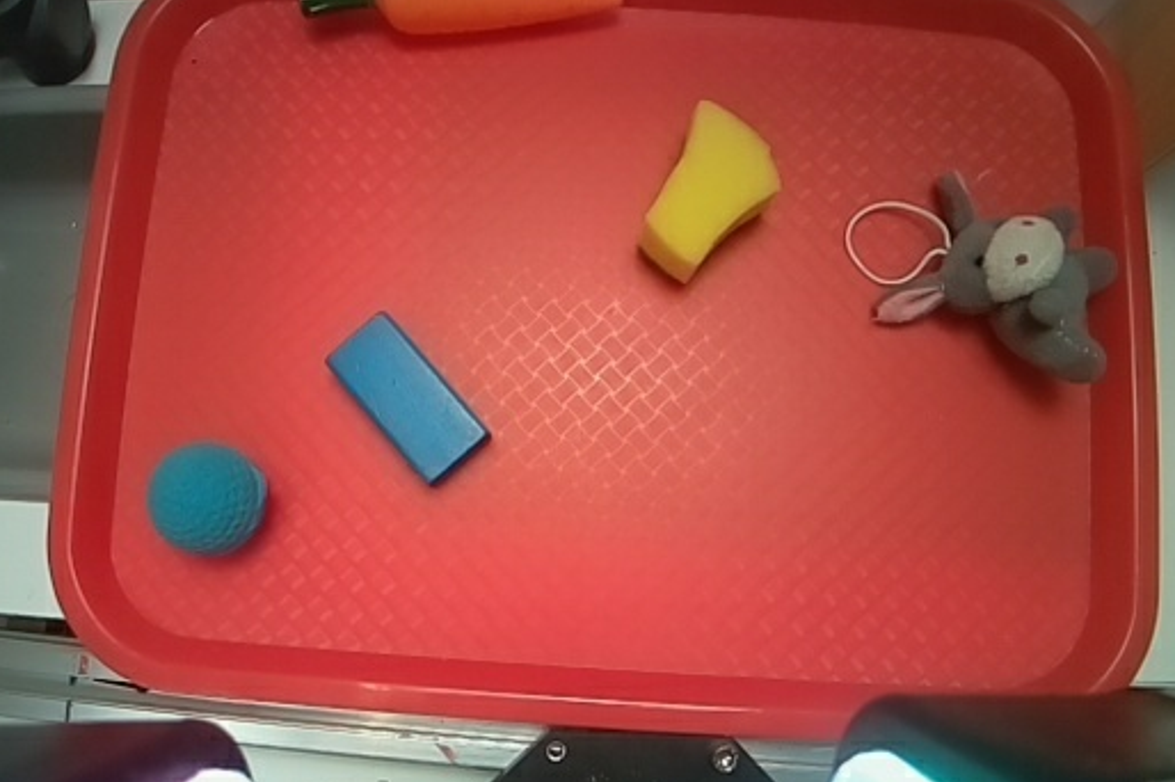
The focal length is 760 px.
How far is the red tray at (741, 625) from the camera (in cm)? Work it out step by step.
True span ≈ 42.3 cm
Edges: (80, 300), (1150, 368)
Apparent span = √((1150 − 80)² + (368 − 300)²) = 1072 px
Depth = focal length × true span ÷ apparent span = 760 × 42.3 ÷ 1072 = 30.0 cm
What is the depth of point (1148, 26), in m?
0.271
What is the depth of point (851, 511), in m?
0.288
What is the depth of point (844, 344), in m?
0.294
